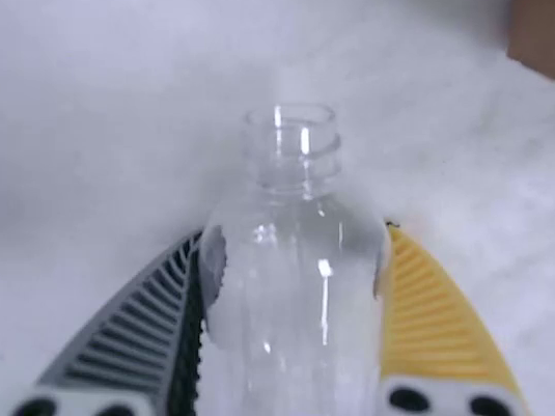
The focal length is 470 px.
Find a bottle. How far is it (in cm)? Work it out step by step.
Position in the image: (295, 249)
Opposite edges: (199, 259), (384, 259)
Size in the image = 384 - 199 = 185 px
Physical size: about 5.1 cm
Depth = focal length * physical size / size in the image = 470 * 5.1 / 185 = 13.0 cm
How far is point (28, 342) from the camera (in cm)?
13.8
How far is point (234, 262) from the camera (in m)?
0.129
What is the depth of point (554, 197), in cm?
12.1
